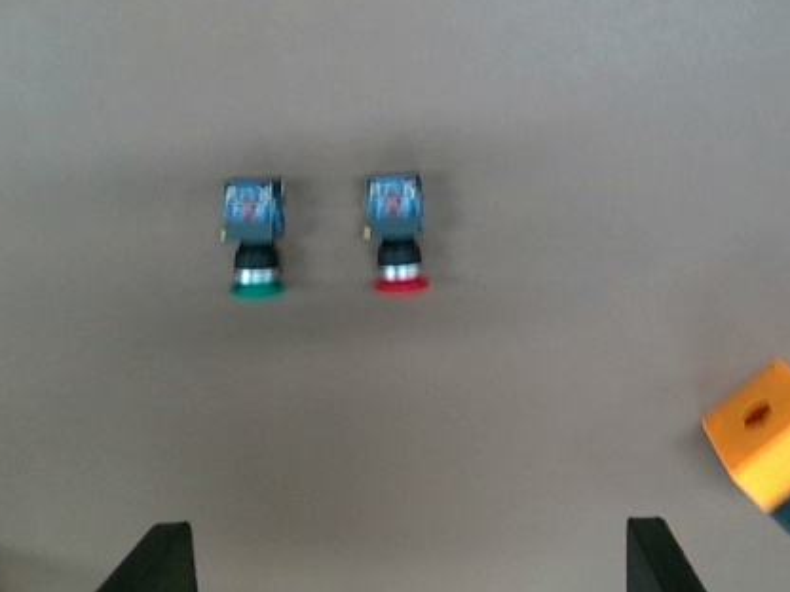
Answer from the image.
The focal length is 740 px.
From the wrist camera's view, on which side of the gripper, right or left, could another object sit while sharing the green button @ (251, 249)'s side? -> left
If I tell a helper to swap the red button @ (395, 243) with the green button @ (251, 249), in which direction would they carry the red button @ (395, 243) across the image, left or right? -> left
